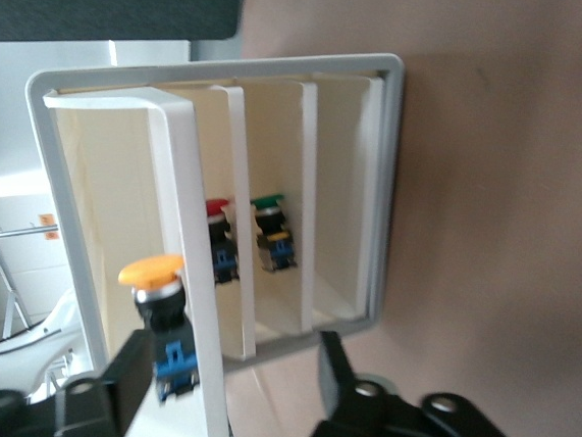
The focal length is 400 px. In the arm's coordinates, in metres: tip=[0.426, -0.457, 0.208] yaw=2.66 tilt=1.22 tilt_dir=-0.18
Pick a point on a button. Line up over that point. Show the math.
Button: at (160, 309)
Where the gripper would land: (572, 263)
Offset right in the picture: about -0.101 m
Offset up in the picture: about -0.036 m
Picture right, in the arm's axes = (cos(yaw), sin(yaw)) = (cos(2.66), sin(2.66)) = (-0.886, 0.463)
Picture up, in the arm's axes = (-sin(yaw), cos(yaw)) = (-0.463, -0.886)
Move = offset right * picture right + offset up * picture up = -0.101 * (-0.886, 0.463) + (-0.036) * (-0.463, -0.886) = (0.106, -0.015) m
Target = tip + move = (0.426, -0.457) + (0.106, -0.015) = (0.532, -0.472) m
Distance to move = sqrt(0.106^2 + (-0.015)^2) = 0.107 m
Lined up to begin with (within 0.02 m)? 0.107 >= 0.02, so no
